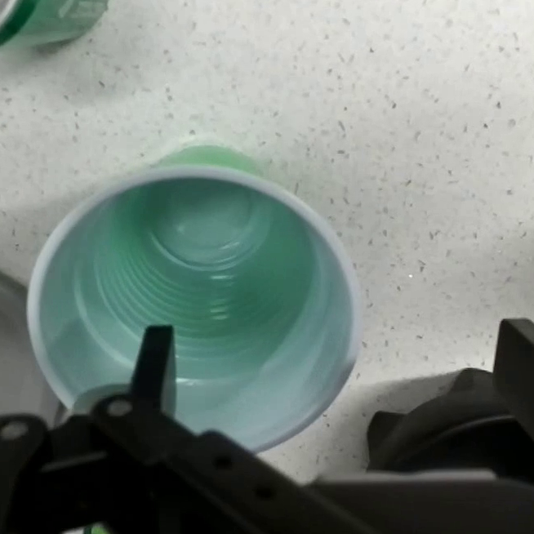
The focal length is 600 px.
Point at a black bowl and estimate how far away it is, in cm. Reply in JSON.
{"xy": [455, 425], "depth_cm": 24.9}
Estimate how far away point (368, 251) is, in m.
0.283
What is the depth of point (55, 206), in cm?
27.4
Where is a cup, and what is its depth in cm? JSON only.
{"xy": [219, 318], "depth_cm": 24.3}
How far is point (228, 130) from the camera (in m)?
0.261
